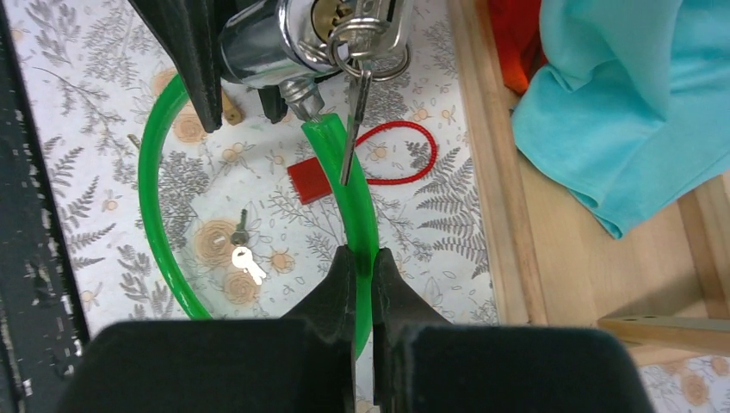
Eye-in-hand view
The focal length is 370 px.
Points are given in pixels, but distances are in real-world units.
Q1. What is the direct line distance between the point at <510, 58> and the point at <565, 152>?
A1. Around 10.3 centimetres.

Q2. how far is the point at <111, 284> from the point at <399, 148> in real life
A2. Around 26.7 centimetres.

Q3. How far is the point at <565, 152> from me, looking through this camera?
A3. Around 35.1 centimetres.

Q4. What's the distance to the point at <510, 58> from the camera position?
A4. Around 35.4 centimetres.

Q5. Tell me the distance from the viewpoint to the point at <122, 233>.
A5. Around 29.9 centimetres.

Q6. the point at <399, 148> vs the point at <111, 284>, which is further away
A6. The point at <399, 148>.

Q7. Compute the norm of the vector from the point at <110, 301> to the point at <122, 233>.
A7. Around 5.4 centimetres.

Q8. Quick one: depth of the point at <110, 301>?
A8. Around 28.8 centimetres.

